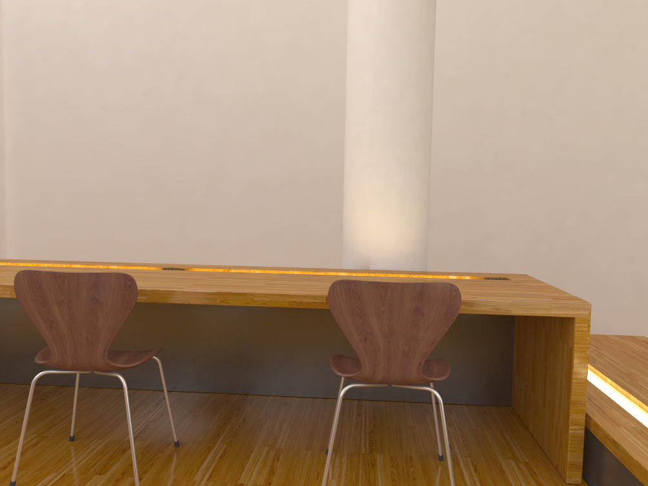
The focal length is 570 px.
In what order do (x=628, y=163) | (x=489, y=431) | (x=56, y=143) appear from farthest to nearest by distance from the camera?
(x=56, y=143) > (x=628, y=163) > (x=489, y=431)

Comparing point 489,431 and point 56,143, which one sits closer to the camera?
point 489,431

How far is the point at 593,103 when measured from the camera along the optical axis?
13.8 ft

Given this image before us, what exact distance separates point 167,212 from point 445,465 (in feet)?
10.4

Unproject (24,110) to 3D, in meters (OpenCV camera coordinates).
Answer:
(-2.39, -1.05, 4.54)

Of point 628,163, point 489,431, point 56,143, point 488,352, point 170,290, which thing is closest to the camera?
point 170,290

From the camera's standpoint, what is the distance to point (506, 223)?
14.2 feet

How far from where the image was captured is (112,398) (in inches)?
103

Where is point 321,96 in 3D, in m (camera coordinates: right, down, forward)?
(-0.02, -1.12, 4.35)

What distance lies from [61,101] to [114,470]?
11.5 feet

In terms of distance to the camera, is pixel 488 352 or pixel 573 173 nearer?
pixel 488 352

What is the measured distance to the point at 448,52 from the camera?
14.0 ft

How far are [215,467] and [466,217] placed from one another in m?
2.96

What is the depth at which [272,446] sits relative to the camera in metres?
2.13

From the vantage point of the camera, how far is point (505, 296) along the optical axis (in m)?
1.94

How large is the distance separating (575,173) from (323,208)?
191 centimetres

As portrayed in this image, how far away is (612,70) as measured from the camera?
13.7 feet

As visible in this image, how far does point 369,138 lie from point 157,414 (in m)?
1.54

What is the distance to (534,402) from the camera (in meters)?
2.25

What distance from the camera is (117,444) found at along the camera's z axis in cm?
212

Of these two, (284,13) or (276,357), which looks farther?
(284,13)

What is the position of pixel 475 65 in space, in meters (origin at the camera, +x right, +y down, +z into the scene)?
(1.13, -1.32, 4.25)

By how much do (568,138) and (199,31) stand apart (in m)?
2.92
